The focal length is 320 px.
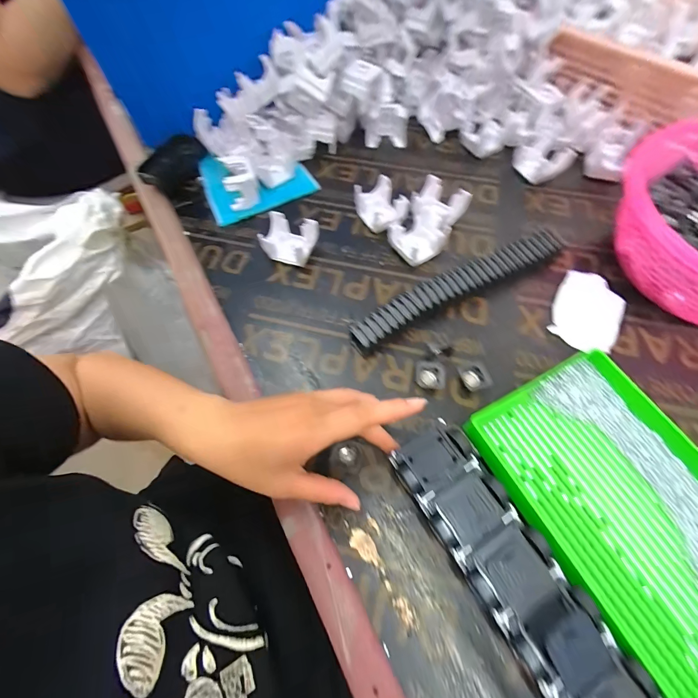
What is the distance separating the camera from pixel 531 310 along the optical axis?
368 millimetres

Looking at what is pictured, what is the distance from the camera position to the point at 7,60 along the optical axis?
2.030 ft

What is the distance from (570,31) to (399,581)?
0.706 meters

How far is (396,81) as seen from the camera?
0.498 m

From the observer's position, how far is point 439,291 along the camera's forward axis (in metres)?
0.354

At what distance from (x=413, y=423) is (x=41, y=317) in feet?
1.671

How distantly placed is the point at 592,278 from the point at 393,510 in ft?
1.085

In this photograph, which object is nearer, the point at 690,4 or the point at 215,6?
the point at 215,6

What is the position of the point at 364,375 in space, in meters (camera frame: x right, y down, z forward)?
(0.016, 0.028, 0.340)

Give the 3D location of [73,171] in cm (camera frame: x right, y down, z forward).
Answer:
(-66.4, -42.8, 78.2)

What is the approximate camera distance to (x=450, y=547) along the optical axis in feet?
0.781

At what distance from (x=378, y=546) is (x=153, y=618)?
0.532 ft

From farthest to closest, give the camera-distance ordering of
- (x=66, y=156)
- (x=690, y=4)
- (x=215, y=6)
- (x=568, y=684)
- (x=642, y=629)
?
(x=66, y=156), (x=690, y=4), (x=215, y=6), (x=642, y=629), (x=568, y=684)

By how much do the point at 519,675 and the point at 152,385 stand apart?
36.7 centimetres

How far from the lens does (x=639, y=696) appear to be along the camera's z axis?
19.9cm

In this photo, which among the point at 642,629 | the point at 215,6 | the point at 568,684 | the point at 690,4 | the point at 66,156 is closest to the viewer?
the point at 568,684

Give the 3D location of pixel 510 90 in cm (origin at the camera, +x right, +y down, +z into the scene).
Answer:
(24.8, -39.7, 49.9)

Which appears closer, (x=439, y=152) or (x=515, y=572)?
(x=515, y=572)

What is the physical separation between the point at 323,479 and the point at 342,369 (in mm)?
123

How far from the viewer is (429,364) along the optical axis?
33.1 centimetres

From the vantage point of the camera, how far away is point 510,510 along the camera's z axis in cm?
24.4

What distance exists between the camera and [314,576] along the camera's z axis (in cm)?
25.5
